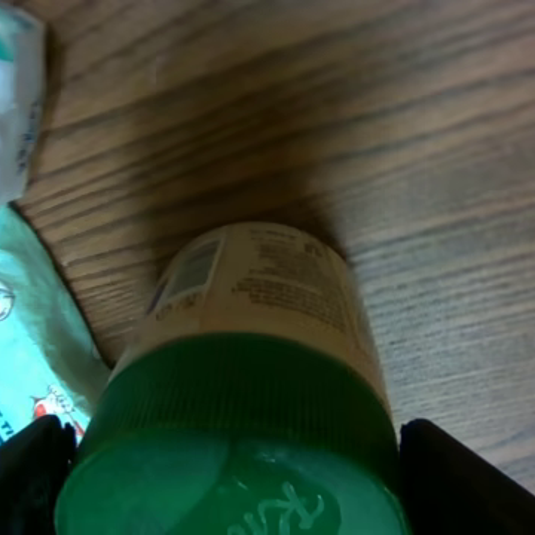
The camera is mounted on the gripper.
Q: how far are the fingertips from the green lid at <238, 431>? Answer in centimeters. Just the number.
2.8

